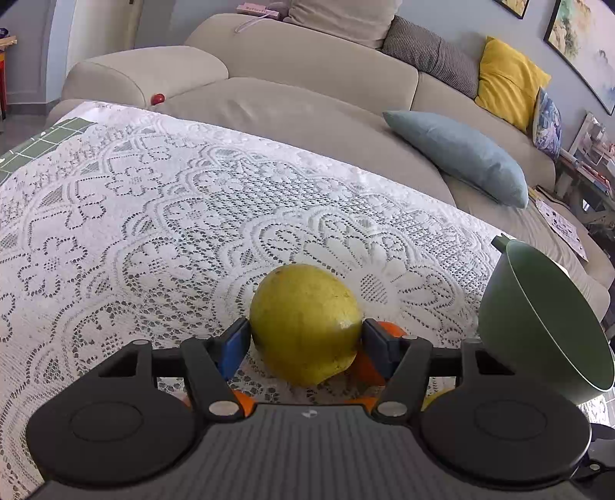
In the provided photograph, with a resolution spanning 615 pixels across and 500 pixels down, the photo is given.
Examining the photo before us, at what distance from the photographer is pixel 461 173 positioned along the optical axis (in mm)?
654

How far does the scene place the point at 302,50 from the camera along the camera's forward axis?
3.051 feet

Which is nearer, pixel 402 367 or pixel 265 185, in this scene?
pixel 402 367

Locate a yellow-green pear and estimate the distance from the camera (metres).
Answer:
(306, 321), 0.127 metres

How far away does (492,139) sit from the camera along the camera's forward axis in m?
1.064

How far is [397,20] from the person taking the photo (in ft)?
2.999

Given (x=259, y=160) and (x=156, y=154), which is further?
(x=259, y=160)

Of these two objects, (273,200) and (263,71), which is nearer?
(273,200)

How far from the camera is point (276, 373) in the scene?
0.137 meters

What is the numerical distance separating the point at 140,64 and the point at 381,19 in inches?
39.01

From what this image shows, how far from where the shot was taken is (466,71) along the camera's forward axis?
0.965 m

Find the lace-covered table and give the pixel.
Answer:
(154, 215)

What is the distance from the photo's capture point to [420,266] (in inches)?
12.01

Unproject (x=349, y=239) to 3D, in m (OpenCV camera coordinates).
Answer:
(0.043, -0.018, 0.299)

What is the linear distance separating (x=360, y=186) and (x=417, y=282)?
187 mm

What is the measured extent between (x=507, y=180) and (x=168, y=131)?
0.749 metres

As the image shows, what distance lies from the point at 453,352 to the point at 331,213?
252 millimetres

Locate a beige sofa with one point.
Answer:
(308, 96)

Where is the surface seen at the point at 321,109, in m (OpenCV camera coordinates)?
(0.032, -0.379, 0.670)

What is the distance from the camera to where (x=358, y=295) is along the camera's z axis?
0.784 ft
